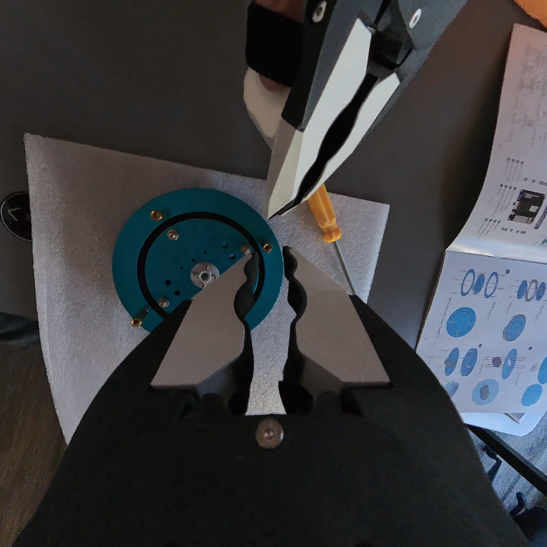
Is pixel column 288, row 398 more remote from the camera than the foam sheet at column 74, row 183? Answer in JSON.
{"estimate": true}
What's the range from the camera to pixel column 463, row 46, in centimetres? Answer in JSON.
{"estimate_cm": 19.9}
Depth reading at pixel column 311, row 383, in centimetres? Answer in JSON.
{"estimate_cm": 7.1}
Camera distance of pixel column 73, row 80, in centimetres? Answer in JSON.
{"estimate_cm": 14.9}
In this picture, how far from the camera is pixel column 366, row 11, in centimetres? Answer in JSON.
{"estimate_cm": 8.5}
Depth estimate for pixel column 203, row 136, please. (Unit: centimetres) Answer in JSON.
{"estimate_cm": 17.3}
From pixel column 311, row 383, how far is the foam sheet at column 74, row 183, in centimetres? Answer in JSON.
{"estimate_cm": 20.0}
